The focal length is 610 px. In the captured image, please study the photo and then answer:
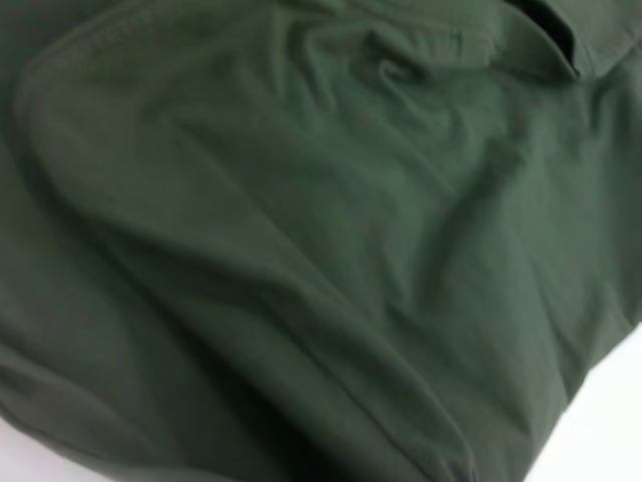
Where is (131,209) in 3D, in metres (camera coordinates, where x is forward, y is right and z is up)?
(0.209, -0.062, 0.012)

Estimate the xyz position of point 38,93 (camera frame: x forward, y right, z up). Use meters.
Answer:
(0.211, -0.094, 0.052)

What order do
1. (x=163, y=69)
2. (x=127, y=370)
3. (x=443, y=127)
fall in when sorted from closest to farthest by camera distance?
(x=127, y=370)
(x=163, y=69)
(x=443, y=127)

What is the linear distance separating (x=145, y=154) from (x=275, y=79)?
2.73 inches

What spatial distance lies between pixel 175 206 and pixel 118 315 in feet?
0.145

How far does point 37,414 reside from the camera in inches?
7.01

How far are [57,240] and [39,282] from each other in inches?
0.61

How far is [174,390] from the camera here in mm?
199

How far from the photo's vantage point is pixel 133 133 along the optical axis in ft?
0.739

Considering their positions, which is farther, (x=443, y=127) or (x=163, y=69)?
(x=443, y=127)

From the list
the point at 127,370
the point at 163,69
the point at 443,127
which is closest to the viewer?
the point at 127,370

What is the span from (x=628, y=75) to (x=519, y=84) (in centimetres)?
9.2

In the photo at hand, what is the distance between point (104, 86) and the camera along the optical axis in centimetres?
22.6

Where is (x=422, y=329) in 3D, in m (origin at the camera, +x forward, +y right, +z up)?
(0.250, 0.044, -0.035)

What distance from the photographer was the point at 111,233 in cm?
20.4

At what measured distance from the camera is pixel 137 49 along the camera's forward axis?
0.238m

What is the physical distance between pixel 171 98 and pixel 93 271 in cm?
7.7

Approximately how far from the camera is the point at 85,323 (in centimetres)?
19.2

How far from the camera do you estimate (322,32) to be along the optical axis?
284 millimetres

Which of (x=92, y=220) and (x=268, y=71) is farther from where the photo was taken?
(x=268, y=71)

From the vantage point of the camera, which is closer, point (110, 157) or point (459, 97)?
point (110, 157)

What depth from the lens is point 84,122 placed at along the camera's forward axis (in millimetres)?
216

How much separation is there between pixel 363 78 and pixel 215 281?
0.132 meters
